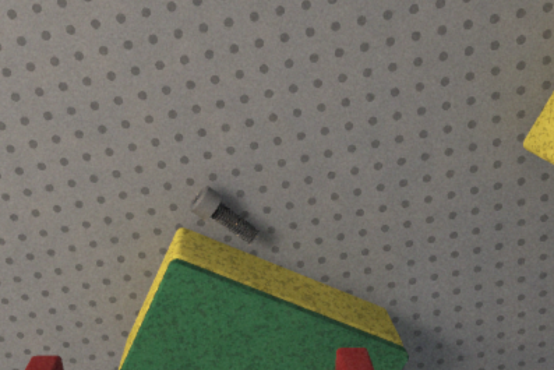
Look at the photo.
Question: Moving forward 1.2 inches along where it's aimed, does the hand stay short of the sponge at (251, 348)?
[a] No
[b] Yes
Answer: b

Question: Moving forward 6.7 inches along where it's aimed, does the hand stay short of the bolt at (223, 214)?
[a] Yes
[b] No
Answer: b

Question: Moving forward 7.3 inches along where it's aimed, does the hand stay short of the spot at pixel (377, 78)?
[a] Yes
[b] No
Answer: b

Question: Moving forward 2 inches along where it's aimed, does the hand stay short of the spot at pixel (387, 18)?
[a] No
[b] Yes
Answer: b

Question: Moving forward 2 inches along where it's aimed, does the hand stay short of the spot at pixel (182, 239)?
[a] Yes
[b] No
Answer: a

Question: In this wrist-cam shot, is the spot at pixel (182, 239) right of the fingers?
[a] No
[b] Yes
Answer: a

